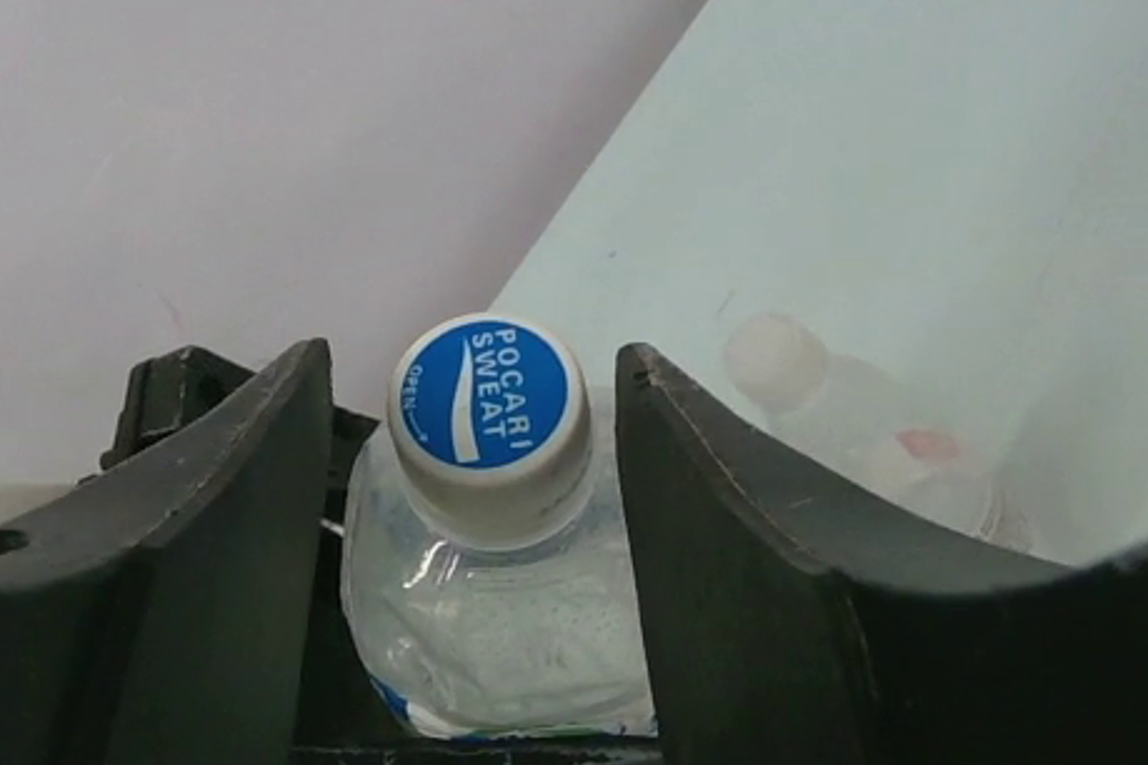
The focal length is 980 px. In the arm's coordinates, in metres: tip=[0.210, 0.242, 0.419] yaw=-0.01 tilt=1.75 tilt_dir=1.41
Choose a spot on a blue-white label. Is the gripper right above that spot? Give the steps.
Blue-white label: at (486, 396)
Where the gripper would land: (503, 392)
Gap right in the picture ≈ -0.003 m
Gap up in the picture ≈ 0.000 m
Picture right, in the arm's axes = (cos(yaw), sin(yaw)) = (cos(-0.01), sin(-0.01)) = (1.000, -0.010)
Picture up, in the arm's axes = (-sin(yaw), cos(yaw)) = (0.010, 1.000)
Move = gap right · picture right + gap up · picture up = -0.003 · (1.000, -0.010) + 0.000 · (0.010, 1.000) = (-0.003, 0.000) m
New position = tip + move = (0.210, 0.242) + (-0.003, 0.000) = (0.207, 0.242) m
Length of the move = √((-0.003)² + 0.000²) = 0.003 m
Lined up (within 0.02 m)? 0.003 < 0.02, so yes
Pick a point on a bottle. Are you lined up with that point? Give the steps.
Bottle: at (486, 586)
Where the gripper would land: (503, 392)
Gap right in the picture ≈ -0.033 m
Gap up in the picture ≈ -0.003 m
Picture right, in the arm's axes = (cos(yaw), sin(yaw)) = (cos(-0.01), sin(-0.01)) = (1.000, -0.010)
Picture up, in the arm's axes = (-sin(yaw), cos(yaw)) = (0.010, 1.000)
Move = gap right · picture right + gap up · picture up = -0.033 · (1.000, -0.010) + (-0.003) · (0.010, 1.000) = (-0.033, -0.003) m
New position = tip + move = (0.210, 0.242) + (-0.033, -0.003) = (0.177, 0.239) m
Length of the move = √((-0.033)² + (-0.003)²) = 0.033 m
Lined up (within 0.02 m)? 0.033 ≥ 0.02, so no
